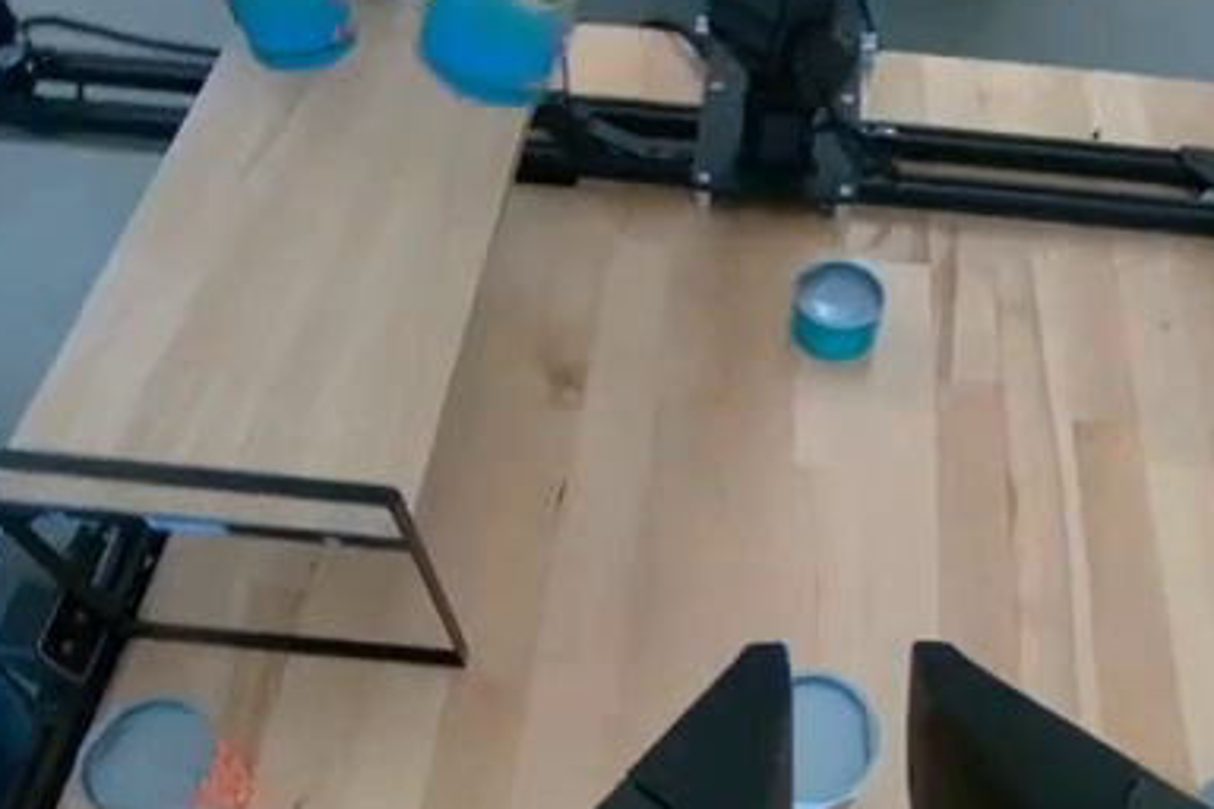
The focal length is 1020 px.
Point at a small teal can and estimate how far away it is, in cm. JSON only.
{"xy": [314, 39], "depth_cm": 61.2}
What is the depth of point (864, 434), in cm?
68.5
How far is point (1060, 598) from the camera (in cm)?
62.7
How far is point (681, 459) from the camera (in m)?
0.667
